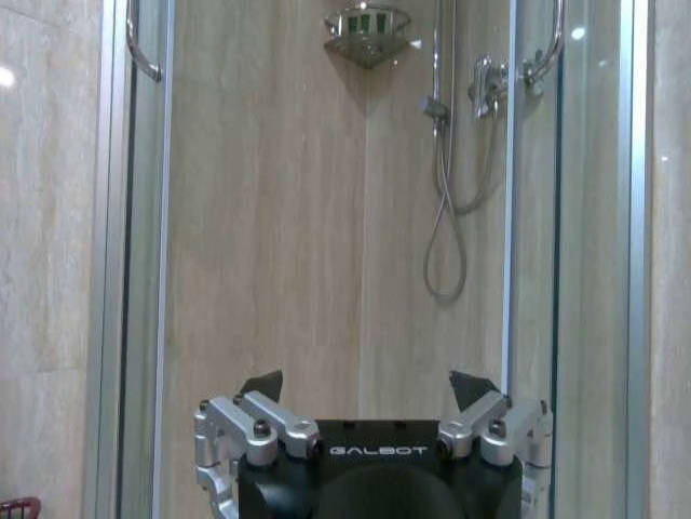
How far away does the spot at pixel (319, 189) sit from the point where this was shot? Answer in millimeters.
approximately 1304mm
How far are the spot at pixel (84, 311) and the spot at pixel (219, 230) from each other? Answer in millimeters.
approximately 373mm
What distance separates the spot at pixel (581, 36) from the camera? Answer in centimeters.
approximately 84.9cm
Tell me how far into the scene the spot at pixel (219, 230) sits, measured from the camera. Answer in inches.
approximately 42.7in
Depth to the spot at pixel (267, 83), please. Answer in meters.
approximately 1.178m
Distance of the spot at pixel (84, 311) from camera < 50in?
yep
